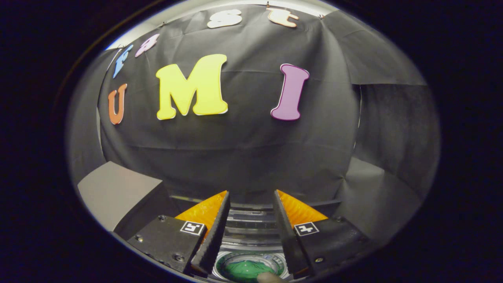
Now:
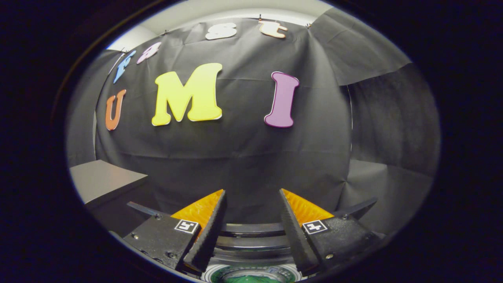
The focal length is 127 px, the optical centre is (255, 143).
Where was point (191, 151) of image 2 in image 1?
[198, 143]
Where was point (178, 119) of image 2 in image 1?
[183, 113]
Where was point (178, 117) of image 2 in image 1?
[183, 111]
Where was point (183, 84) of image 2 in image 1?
[186, 77]
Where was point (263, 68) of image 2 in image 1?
[272, 59]
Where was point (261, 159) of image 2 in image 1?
[266, 150]
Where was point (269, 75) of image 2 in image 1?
[277, 67]
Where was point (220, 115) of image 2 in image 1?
[226, 110]
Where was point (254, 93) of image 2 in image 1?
[260, 85]
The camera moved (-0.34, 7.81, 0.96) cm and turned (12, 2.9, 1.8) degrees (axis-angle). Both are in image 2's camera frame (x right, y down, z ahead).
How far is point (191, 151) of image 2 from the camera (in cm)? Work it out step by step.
Match in image 1: (198, 143)
Lens distortion: too large to triangulate
Depth ≈ 50.5 cm
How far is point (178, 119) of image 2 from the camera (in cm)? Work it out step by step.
Match in image 1: (183, 113)
Lens distortion: too large to triangulate
Depth ≈ 47.1 cm
